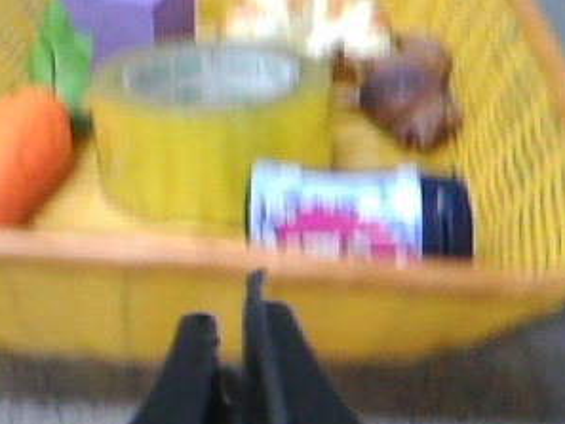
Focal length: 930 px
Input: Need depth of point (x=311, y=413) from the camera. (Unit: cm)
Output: about 8.9 cm
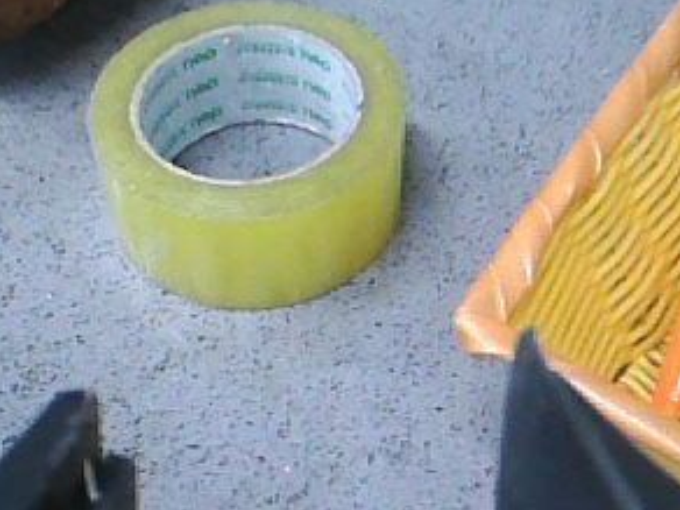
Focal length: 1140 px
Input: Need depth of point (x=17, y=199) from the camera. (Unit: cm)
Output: about 43.4 cm
